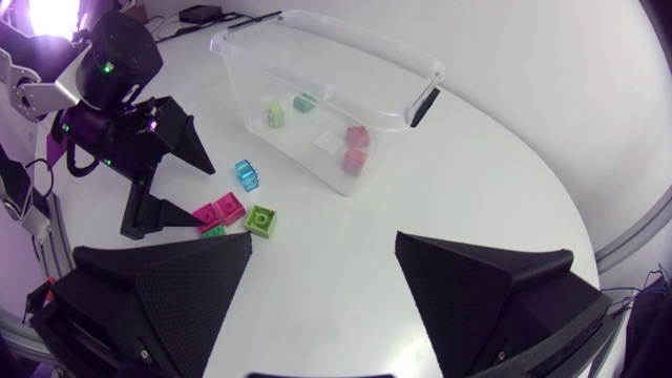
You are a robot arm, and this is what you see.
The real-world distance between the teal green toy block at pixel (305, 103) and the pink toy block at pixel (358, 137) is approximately 0.07 meters.
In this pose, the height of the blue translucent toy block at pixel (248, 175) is 0.03 meters.
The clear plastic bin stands 0.18 meters high.
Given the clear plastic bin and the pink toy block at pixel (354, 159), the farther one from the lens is the pink toy block.
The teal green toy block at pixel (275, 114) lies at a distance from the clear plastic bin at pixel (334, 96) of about 0.13 meters.
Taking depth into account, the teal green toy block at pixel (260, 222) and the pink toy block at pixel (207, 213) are 0.07 meters apart.
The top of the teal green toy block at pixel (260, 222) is 0.02 meters above the work surface.
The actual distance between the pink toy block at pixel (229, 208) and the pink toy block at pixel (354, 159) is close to 0.18 meters.
